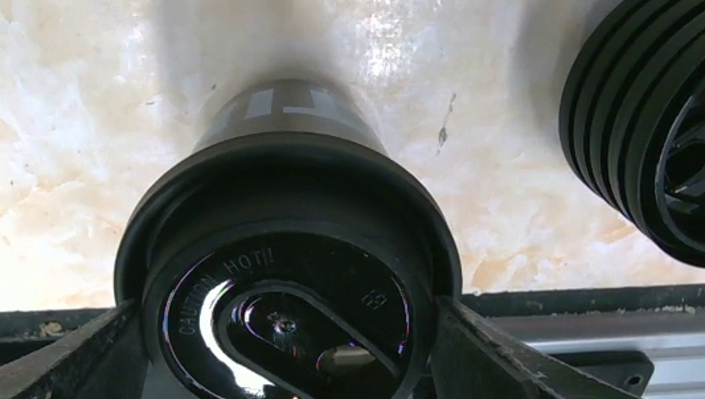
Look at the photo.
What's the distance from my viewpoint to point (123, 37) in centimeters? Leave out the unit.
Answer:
19.7
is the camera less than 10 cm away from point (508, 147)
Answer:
No
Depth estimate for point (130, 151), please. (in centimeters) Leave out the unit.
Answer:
21.9
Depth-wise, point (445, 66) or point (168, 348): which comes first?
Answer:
point (168, 348)
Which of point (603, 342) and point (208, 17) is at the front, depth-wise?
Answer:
point (208, 17)
